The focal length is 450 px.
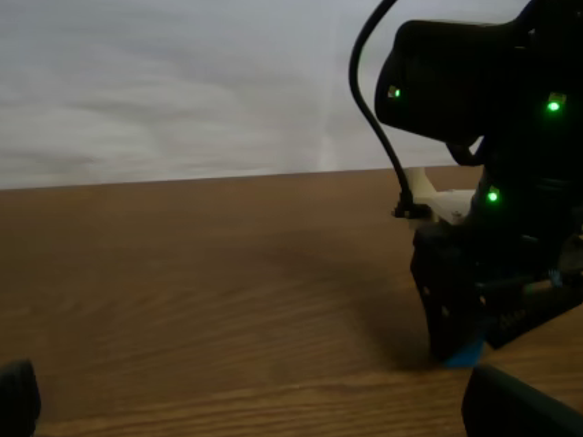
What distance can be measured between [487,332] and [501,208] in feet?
0.278

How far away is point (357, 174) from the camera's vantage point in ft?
2.296

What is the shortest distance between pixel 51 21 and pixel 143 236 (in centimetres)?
27.3

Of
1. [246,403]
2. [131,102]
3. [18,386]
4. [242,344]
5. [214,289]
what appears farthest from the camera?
[131,102]

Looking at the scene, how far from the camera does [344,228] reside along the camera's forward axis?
545 mm

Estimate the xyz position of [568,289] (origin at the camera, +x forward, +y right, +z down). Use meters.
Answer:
(0.282, 0.165, 0.043)

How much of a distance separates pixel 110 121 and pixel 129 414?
0.403 meters

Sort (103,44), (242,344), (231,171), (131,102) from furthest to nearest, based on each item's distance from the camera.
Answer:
(231,171), (131,102), (103,44), (242,344)

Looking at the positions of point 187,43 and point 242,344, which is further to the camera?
point 187,43

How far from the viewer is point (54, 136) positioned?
0.552 m

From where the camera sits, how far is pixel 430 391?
1.093 feet

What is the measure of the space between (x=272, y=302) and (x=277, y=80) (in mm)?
331

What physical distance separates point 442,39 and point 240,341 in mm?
257

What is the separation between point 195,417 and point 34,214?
360 millimetres

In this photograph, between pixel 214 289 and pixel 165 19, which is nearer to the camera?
pixel 214 289

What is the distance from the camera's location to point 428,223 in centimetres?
33.6

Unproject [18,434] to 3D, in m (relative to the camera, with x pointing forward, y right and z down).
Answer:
(0.086, -0.057, 0.045)

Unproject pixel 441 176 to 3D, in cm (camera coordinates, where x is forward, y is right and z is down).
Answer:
(70.8, 22.6, -6.4)

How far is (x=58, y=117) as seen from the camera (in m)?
0.542

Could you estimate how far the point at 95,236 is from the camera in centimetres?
48.2

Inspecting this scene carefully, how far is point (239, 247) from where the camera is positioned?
0.486 meters

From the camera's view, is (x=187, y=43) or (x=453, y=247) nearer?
(x=453, y=247)

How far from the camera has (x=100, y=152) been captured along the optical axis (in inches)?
22.82
